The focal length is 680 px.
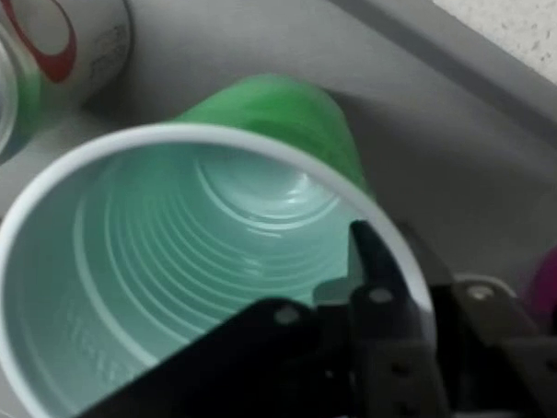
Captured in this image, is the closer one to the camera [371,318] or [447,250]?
[371,318]

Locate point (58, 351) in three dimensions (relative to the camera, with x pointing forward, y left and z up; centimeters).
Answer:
(16.3, 5.3, -3.4)

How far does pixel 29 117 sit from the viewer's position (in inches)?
7.04

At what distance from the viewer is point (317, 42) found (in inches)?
10.42

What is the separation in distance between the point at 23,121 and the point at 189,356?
0.321ft

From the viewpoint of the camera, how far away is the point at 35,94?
178mm

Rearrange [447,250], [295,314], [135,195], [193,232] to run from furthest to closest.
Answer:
[447,250], [193,232], [135,195], [295,314]

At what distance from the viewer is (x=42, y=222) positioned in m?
0.148

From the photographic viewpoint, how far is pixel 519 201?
28.4cm

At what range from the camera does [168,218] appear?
0.716 feet

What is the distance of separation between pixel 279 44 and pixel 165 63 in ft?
0.155

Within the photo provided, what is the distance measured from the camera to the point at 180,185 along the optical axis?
230 mm

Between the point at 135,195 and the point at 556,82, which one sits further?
the point at 556,82

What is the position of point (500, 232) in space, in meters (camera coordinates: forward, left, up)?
(0.290, -0.094, -0.010)

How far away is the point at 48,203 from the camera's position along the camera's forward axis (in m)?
0.143

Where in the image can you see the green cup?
(278,110)

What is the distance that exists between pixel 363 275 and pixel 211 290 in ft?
0.273

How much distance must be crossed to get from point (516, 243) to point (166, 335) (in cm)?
16.6
